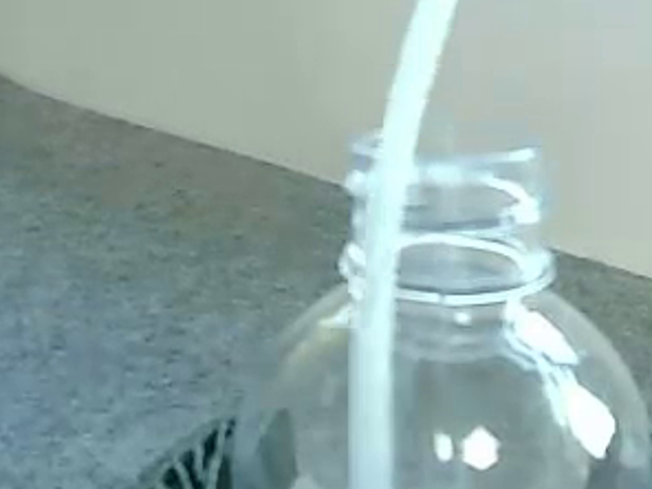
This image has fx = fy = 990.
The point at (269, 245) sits 19 in from the camera.
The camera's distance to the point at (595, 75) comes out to 18 in.
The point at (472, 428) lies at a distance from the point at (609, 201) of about 15 in.
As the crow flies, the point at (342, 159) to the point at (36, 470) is 11 in.
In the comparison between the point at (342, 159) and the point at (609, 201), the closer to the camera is the point at (609, 201).
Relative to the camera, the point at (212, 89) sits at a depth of 23 in.
